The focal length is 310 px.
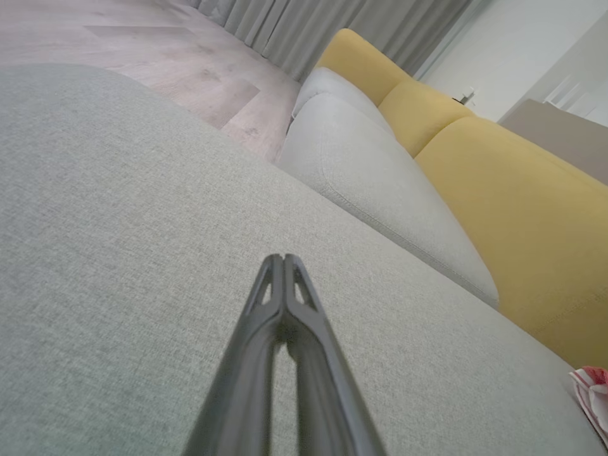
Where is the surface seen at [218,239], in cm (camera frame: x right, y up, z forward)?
(-6.1, -0.8, 21.9)

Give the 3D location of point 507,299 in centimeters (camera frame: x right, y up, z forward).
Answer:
(49.8, -17.5, 77.6)

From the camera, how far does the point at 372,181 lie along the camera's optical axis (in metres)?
0.68

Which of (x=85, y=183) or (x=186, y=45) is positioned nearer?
(x=85, y=183)

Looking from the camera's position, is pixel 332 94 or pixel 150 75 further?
pixel 332 94

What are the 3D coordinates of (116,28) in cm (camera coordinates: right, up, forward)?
(-90.4, 96.7, 143.8)

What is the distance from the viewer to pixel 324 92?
5.272ft

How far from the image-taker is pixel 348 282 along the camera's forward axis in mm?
277

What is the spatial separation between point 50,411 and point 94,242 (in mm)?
86

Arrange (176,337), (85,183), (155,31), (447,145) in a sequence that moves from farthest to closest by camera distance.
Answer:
(155,31)
(447,145)
(85,183)
(176,337)

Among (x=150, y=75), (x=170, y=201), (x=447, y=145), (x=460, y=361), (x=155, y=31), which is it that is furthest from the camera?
(x=155, y=31)

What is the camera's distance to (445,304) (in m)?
0.37

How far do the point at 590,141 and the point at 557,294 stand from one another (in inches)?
34.11

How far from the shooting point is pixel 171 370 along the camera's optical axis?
13.9 cm

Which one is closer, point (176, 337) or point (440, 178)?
point (176, 337)

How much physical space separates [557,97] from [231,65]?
194.0 cm

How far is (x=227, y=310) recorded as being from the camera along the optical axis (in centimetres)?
18.0

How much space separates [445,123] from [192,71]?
1.33 metres

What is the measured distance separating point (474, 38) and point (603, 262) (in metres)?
2.56

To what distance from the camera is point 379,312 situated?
27.1 centimetres

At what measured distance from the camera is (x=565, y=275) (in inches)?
27.62

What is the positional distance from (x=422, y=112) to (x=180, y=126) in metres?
1.77

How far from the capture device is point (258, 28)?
3125 mm
